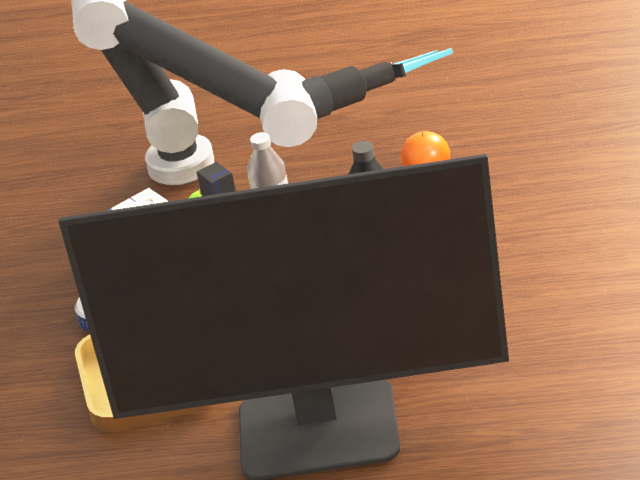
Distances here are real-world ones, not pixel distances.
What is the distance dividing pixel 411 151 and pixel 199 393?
2.191 feet

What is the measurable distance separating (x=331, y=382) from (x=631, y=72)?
39.00 inches

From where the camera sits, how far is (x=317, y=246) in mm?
2357

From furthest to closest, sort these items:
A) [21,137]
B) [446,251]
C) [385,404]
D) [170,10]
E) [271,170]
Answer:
[170,10] → [21,137] → [271,170] → [385,404] → [446,251]

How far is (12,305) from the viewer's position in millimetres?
2887

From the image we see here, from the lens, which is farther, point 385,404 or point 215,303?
point 385,404

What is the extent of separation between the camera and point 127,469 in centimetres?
254.1

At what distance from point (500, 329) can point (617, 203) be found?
509mm

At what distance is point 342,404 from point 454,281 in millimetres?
284

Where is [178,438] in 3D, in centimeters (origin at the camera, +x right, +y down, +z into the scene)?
(-20.0, 28.0, 257.8)

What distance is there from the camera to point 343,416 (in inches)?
100.41

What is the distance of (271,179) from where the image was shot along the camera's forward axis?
284.9 cm

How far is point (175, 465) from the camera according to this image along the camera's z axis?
2.53 metres

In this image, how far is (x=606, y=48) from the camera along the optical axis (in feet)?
10.67

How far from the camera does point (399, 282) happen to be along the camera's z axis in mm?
2399

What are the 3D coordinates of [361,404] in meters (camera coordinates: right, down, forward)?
(0.058, 0.231, 2.565)

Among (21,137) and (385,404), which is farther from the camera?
(21,137)
